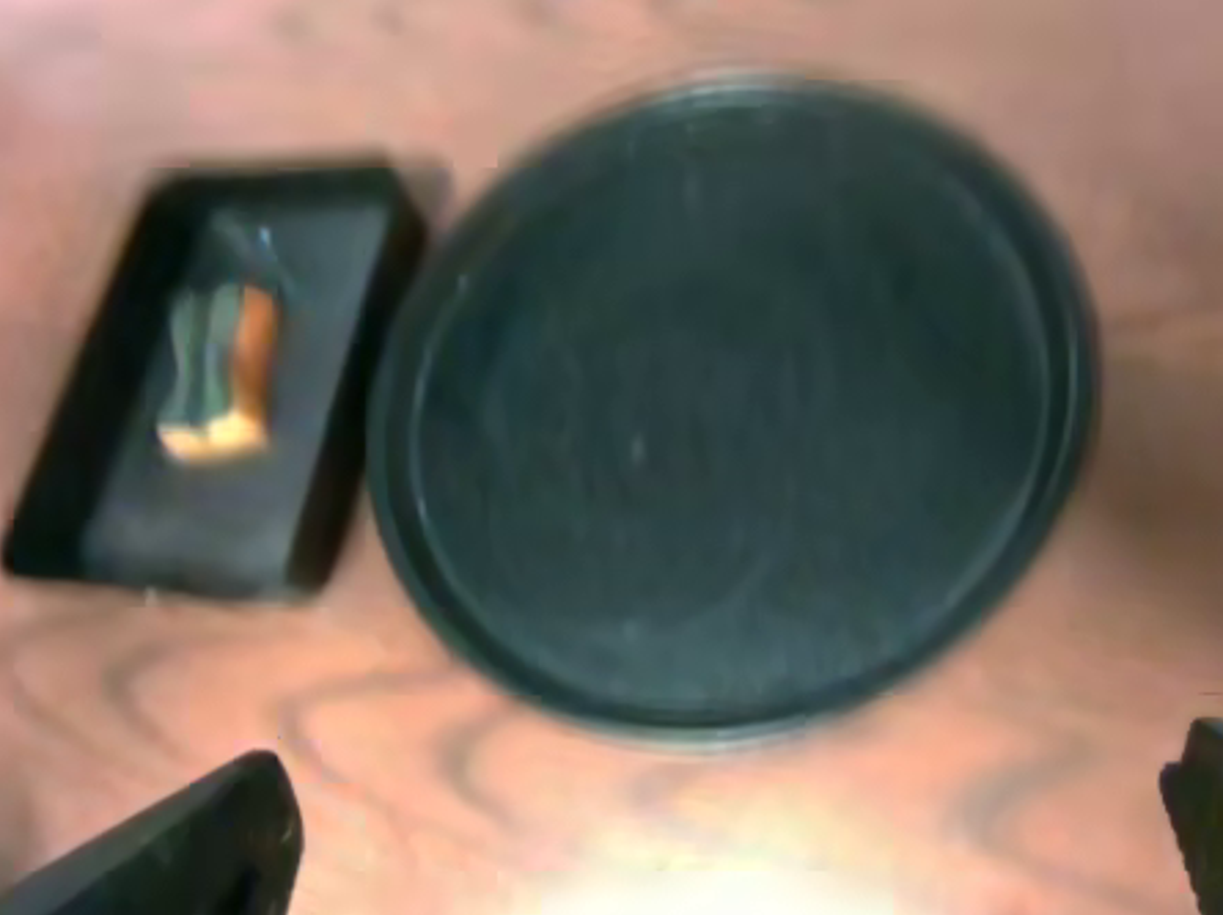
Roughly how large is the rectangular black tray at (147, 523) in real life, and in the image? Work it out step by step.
Actual size ≈ 25.5 cm
Opposite edges: (160, 587), (276, 171)
Size in the image = √((276 - 160)² + (587 - 171)²) = 432 px
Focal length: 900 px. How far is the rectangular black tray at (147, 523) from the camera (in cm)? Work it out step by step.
Distance from the camera = focal length × actual size / size in the image = 900 × 25.5 / 432 = 53.1 cm
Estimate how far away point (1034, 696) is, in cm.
37.2
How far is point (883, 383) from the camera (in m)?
0.431
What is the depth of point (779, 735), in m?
0.388
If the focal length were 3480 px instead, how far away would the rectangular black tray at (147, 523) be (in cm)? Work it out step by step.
Distance from the camera = focal length × actual size / size in the image = 3480 × 25.5 / 432 = 205.4 cm
